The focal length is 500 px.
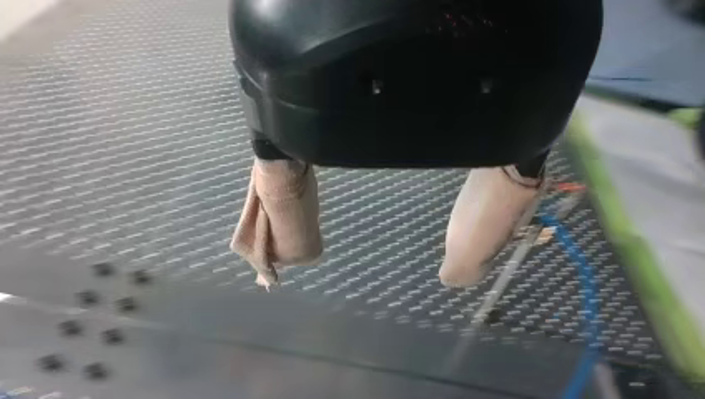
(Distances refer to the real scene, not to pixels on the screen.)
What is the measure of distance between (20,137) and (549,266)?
571mm

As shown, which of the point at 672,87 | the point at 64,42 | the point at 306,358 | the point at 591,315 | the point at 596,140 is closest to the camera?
the point at 306,358

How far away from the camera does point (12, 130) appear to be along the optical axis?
518 millimetres

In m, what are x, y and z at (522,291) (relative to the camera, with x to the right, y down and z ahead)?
(0.169, 0.078, 0.518)

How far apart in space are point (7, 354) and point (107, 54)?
45.7cm

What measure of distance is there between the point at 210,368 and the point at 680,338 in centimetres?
46.4

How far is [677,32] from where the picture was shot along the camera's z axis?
1.234 meters

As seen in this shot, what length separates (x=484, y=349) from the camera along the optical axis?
1.477ft

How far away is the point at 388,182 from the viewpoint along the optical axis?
1.994ft

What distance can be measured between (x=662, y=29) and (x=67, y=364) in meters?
1.406

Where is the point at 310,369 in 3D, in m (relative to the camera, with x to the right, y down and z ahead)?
(-0.038, 0.121, 0.395)

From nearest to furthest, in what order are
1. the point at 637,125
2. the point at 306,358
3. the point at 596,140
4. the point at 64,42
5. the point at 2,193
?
1. the point at 306,358
2. the point at 2,193
3. the point at 64,42
4. the point at 596,140
5. the point at 637,125

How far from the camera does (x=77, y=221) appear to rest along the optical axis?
451 millimetres

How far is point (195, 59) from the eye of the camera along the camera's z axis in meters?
0.720

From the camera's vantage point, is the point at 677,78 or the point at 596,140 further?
the point at 677,78

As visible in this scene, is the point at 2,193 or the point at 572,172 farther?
the point at 572,172

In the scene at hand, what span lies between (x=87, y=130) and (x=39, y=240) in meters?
0.166

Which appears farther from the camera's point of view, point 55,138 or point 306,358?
point 55,138

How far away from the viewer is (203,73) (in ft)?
2.277

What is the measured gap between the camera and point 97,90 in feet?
1.986

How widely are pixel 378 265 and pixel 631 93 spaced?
30.77 inches

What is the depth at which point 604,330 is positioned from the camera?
1.653 feet

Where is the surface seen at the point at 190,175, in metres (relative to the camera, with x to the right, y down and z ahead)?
(-0.177, -0.042, 0.533)
